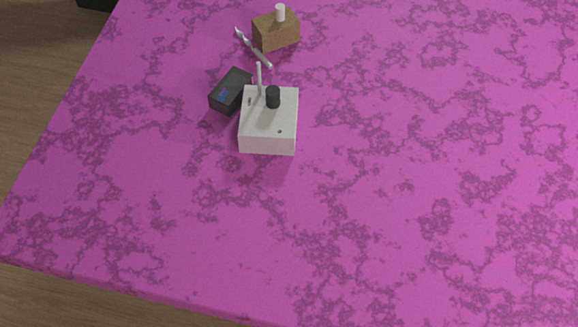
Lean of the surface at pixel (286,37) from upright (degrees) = 0°
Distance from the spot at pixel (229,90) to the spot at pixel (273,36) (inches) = 5.1 inches
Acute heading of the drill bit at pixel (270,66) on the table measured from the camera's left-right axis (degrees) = 55°
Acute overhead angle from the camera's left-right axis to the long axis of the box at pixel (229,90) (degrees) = 59°
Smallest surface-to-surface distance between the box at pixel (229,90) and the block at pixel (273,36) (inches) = 2.6 inches
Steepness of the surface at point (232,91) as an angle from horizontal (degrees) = 0°
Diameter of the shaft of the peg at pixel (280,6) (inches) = 0.6 inches
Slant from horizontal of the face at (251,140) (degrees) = 90°
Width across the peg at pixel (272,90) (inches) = 0.9 inches
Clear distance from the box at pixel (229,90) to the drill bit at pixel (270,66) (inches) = 1.6 inches
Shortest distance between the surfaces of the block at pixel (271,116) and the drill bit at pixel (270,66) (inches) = 2.7 inches
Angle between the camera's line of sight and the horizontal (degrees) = 57°
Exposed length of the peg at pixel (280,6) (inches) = 1.0 inches
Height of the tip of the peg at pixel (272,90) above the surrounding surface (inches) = 1.2 inches
